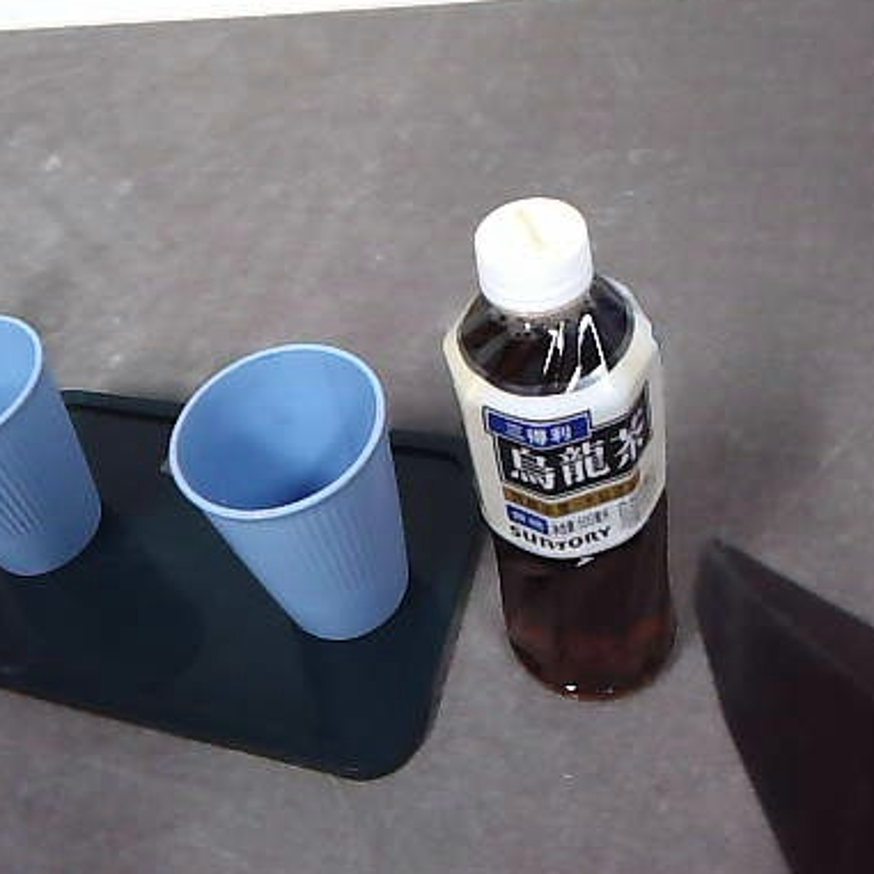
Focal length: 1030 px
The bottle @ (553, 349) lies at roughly 285 mm from the camera.
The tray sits 453 mm from the camera.
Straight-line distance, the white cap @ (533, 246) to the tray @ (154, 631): 270 mm.
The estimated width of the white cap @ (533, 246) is 29 mm.
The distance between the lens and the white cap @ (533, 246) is 276 mm.
